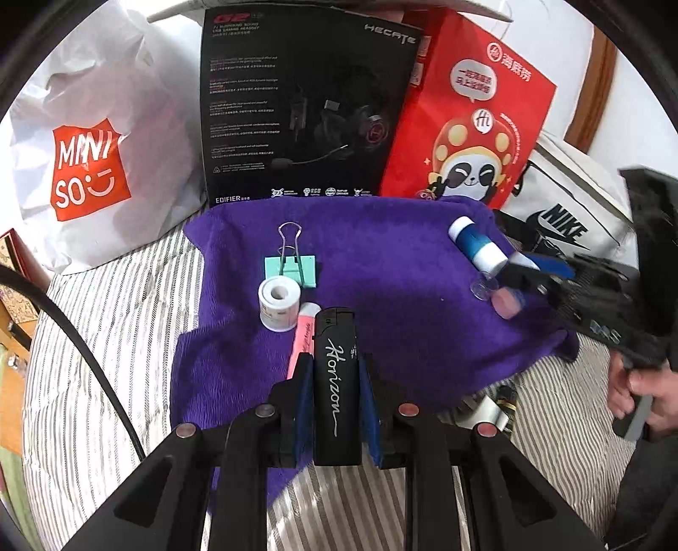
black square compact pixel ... Not found.
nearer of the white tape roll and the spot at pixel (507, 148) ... white tape roll
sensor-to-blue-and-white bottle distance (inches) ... 10.1
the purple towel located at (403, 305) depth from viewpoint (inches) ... 8.7
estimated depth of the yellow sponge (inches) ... No yellow sponge visible.
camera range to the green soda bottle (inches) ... Not in the image.
